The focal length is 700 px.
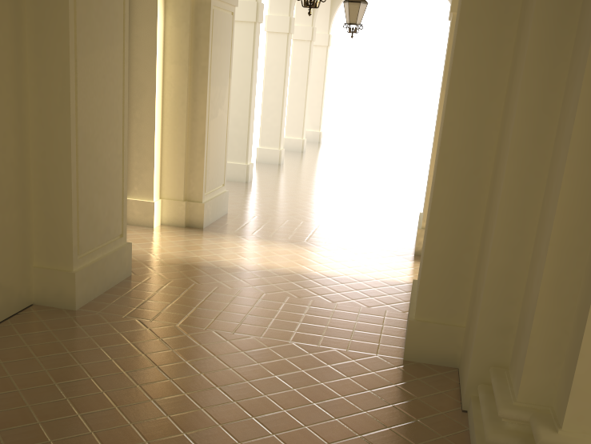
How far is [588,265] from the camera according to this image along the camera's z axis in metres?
4.64

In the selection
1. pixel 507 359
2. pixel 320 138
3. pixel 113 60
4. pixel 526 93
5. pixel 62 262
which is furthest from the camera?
pixel 320 138

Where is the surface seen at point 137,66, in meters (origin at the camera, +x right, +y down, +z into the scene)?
(-2.43, -2.38, 11.08)

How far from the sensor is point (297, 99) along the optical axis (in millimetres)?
24038

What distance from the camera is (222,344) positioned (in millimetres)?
6836

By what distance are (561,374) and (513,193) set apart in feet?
4.64

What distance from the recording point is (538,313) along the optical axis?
4822 mm

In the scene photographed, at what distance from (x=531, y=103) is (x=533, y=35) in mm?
467

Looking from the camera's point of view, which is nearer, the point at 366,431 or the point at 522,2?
the point at 366,431

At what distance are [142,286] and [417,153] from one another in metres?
20.1

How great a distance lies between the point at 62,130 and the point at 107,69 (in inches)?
40.9

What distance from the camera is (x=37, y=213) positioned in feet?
24.0

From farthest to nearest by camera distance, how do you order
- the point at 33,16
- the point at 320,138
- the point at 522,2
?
the point at 320,138, the point at 33,16, the point at 522,2

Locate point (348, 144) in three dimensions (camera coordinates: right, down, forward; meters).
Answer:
(2.08, -3.02, 28.39)

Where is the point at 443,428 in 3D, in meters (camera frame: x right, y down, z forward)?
(1.19, 1.65, 5.50)

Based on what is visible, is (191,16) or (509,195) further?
(191,16)

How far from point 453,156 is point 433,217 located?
1.88ft

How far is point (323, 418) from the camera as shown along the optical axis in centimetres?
550

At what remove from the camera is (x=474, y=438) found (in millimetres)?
5125

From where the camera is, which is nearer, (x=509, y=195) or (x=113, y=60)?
(x=509, y=195)

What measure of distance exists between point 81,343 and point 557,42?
4780 millimetres

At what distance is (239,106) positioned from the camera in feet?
54.5

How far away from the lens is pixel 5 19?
21.7 ft
